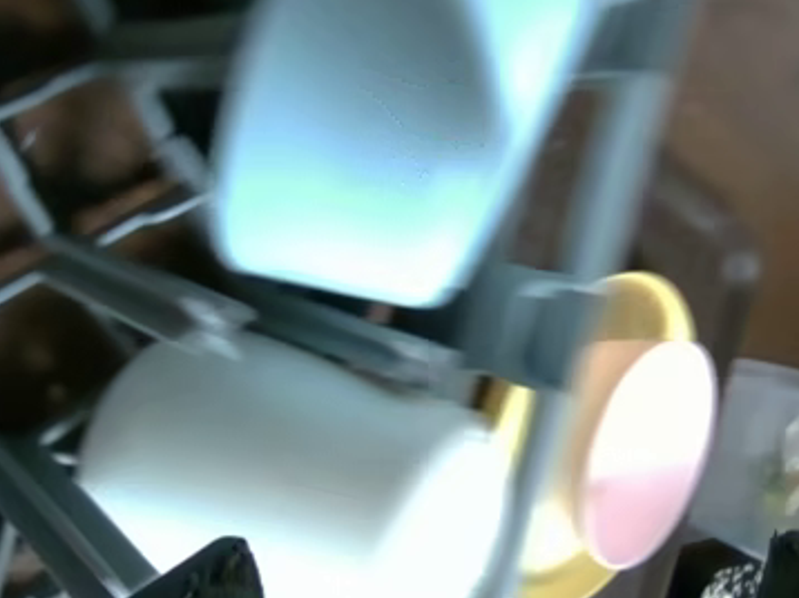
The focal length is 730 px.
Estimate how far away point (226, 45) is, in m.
0.148
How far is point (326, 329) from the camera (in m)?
0.188
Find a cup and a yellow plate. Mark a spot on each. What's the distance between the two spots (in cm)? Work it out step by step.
Cup: pixel (260, 447), depth ≈ 16.7 cm
Yellow plate: pixel (646, 311), depth ≈ 40.8 cm
Difference in the image plane ≈ 14.0 cm
Depth difference = 40.8 − 16.7 = 24.1 cm
Straight-line distance = √(difference in the image plane² + depth difference²) = √(14.0² + 24.1²) = 27.9 cm
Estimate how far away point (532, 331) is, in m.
0.220
